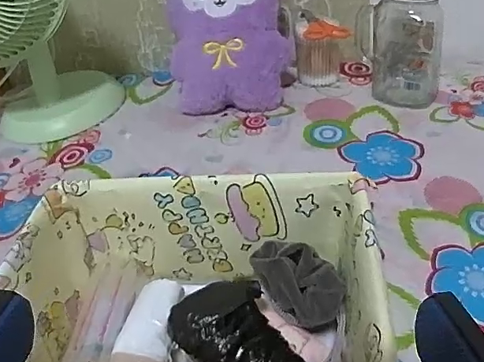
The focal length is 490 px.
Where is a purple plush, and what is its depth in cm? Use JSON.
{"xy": [233, 56], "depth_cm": 52.4}
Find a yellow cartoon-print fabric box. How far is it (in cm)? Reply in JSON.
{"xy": [185, 227], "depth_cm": 29.7}
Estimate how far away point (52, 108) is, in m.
0.579
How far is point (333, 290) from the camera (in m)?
0.248
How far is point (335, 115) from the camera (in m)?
0.523
